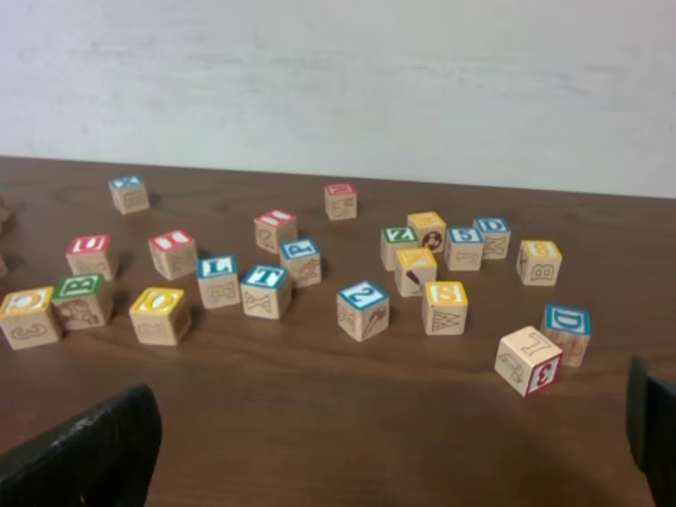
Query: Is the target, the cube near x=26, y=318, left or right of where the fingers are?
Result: left
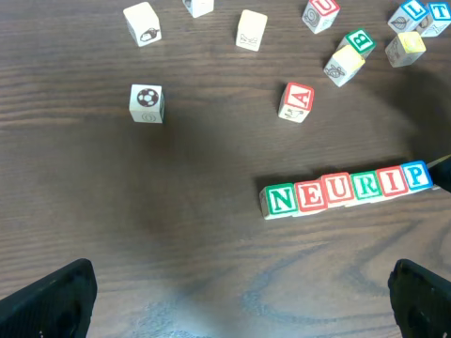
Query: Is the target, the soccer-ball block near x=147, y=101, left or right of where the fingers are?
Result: left
